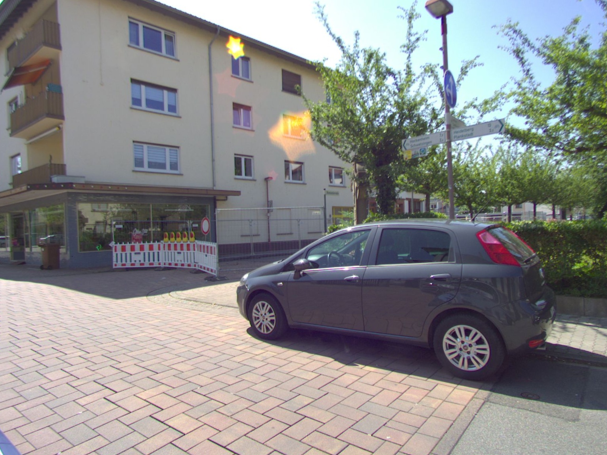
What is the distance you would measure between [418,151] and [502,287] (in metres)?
3.73

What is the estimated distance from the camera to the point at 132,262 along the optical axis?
18045mm

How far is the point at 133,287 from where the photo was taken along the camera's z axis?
10.6m

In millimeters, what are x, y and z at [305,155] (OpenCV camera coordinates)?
(145, -4635, 26300)

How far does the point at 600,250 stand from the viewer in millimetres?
5658

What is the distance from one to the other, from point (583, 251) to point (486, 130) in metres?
2.18

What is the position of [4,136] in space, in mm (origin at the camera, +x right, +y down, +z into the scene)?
(-16297, -4795, 21375)

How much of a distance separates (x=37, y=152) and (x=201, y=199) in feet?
27.2

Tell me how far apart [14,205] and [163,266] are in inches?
453

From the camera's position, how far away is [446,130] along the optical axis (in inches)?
253

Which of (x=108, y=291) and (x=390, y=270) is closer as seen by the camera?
(x=390, y=270)

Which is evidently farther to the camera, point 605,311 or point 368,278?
point 605,311

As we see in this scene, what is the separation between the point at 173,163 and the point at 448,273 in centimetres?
1859

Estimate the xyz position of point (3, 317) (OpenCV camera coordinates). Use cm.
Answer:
(-524, 153, 682)

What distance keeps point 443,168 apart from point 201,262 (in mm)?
9149

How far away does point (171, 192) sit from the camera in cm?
1796

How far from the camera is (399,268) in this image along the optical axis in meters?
4.05

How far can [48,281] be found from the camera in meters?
12.2

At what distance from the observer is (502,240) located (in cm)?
363

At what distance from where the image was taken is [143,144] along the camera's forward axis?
1869cm

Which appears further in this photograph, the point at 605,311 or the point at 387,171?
the point at 387,171

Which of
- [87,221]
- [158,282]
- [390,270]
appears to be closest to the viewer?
[390,270]

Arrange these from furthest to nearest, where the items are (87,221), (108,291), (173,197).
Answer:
(87,221)
(173,197)
(108,291)
